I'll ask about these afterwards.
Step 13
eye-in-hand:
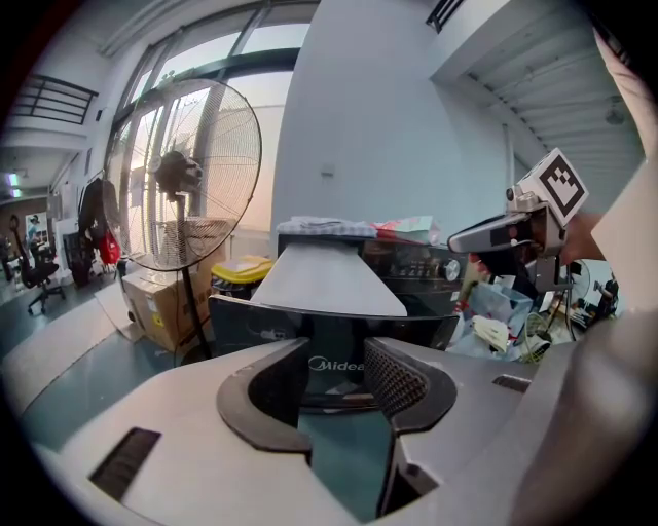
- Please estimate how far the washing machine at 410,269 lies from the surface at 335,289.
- About 31 cm apart.
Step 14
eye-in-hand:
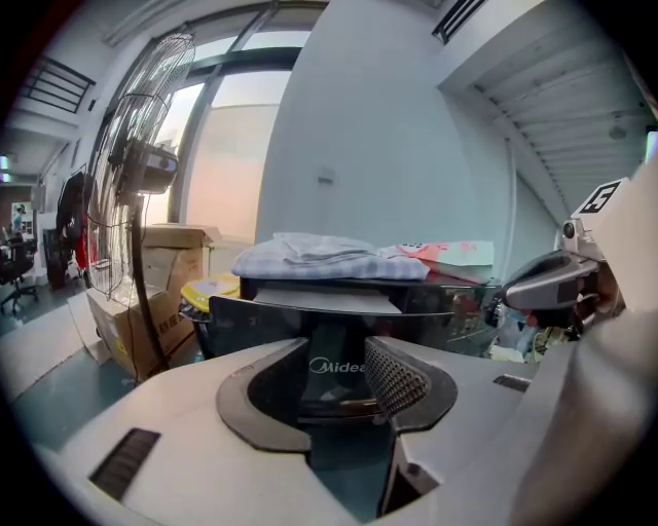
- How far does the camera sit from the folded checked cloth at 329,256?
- It's 16 cm away.
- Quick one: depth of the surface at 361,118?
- Its depth is about 79 cm.
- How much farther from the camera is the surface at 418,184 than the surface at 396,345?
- Looks like 85 cm.
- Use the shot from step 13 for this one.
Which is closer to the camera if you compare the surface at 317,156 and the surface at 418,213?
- The surface at 317,156 is closer.
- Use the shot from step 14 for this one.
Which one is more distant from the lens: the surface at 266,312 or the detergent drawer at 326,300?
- That would be the detergent drawer at 326,300.
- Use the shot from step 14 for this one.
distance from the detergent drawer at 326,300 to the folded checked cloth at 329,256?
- Around 6 cm, point to point.
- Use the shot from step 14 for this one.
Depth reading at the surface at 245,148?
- I'd say 104 cm.
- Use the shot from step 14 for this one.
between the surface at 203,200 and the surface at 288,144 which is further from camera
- the surface at 203,200
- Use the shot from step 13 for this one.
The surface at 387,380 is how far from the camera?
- 7 cm from the camera.
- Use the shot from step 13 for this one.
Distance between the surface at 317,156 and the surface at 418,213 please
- 88 cm or so.
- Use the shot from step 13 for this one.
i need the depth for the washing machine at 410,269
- It's 39 cm away.
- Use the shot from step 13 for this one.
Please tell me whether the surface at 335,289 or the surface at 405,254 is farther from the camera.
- That's the surface at 405,254.
